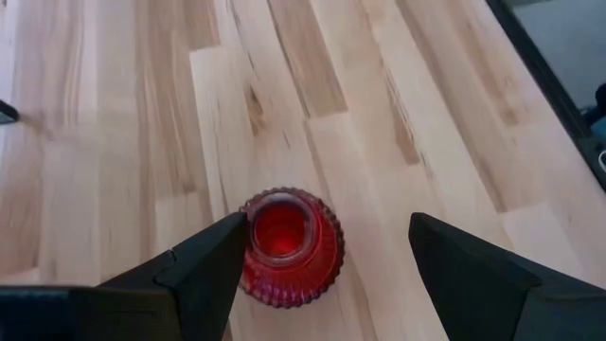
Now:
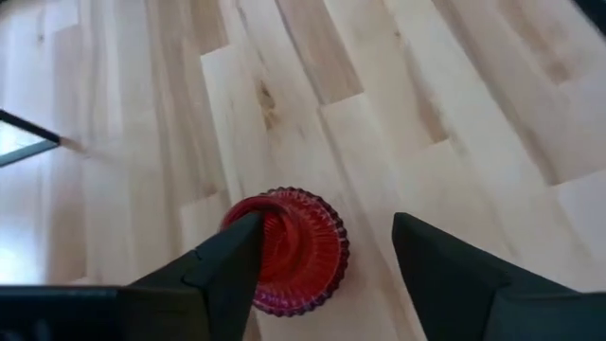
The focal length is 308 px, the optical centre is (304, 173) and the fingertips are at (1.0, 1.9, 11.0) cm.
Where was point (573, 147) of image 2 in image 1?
[518, 182]
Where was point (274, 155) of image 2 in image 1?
[258, 161]
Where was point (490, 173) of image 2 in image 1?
[453, 197]
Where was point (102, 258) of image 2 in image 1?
[59, 248]
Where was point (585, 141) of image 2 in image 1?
[527, 178]
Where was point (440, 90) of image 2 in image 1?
[415, 119]
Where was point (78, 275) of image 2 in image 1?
[28, 265]
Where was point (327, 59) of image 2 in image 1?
[316, 75]
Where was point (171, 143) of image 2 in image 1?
[151, 136]
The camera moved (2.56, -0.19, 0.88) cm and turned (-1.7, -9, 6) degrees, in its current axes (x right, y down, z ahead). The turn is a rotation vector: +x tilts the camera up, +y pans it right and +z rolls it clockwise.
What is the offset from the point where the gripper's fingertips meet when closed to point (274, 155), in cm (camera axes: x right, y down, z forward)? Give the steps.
In image 1: (258, 161)
Lens distortion: small
Corrected for the turn = (258, 161) rotated by (1.7, 9, -6) degrees = (305, 154)
Parallax in x = 305 - 274 = 31 px
Pixels from centre = 305 - 304 = 1 px
Depth = (focal length × move right - pixels from centre × move ahead) / parallax = (308 × 2.56 - 1 × 0.88) / 31 = (788.48 - 0.88) / 31 = 787.6 / 31 = 25.4 cm
Right of the camera = (x - centre x) × depth / focal length = (274 - 304) × 25.4 / 308 = -2.5 cm
Down from the camera = (y - centre y) × depth / focal length = (155 - 173) × 25.4 / 308 = -1.5 cm
Offset = (right, down, depth) - fingertips = (-2.5, -1.5, 25.4) - (1.0, 1.9, 11.0) = (-3.5, -3.4, 14.4) cm
Would closing now pinch that exact spot? no
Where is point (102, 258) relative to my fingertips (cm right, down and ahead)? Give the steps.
In image 1: (59, 248)
Lens distortion: small
Corrected for the turn = (59, 248) rotated by (1.7, 9, -6) degrees = (138, 252)
Parallax in x = 138 - 102 = 36 px
Pixels from centre = 138 - 304 = -166 px
Depth = (focal length × move right - pixels from centre × move ahead) / parallax = (308 × 2.56 - (-166) × 0.88) / 36 = (788.48 - (-146.08)) / 36 = 934.56 / 36 = 26.0 cm
Right of the camera ≈ -17.3 cm
Down from the camera ≈ 7.3 cm
Offset = (right, down, depth) - fingertips = (-17.3, 7.3, 26.0) - (1.0, 1.9, 11.0) = (-18.3, 5.4, 15.0) cm
Would closing now pinch that exact spot? no
